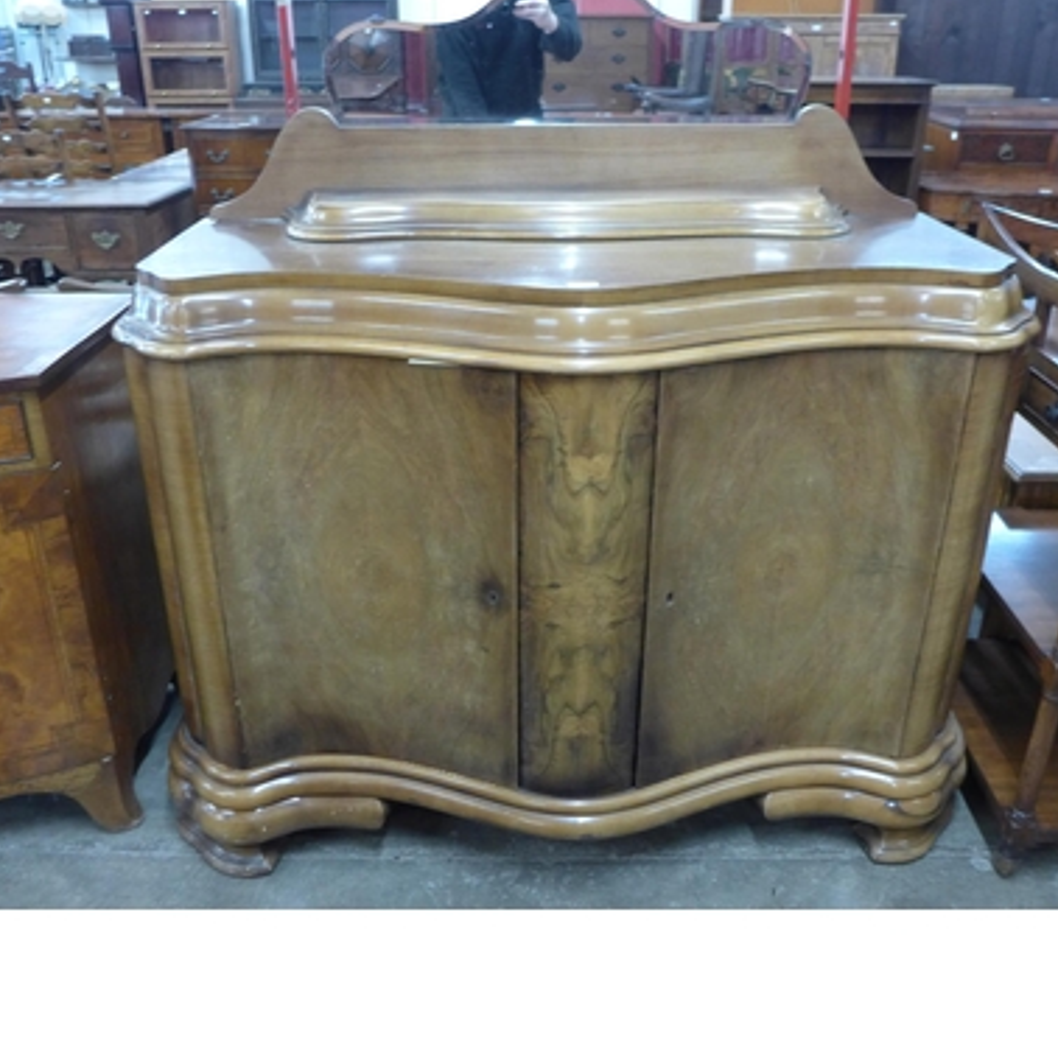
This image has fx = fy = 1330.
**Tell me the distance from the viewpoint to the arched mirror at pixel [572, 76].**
2.20 meters

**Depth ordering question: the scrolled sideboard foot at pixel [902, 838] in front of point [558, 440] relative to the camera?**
no

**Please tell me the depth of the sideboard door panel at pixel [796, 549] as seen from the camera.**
2.03 meters

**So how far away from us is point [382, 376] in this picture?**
1.90 meters

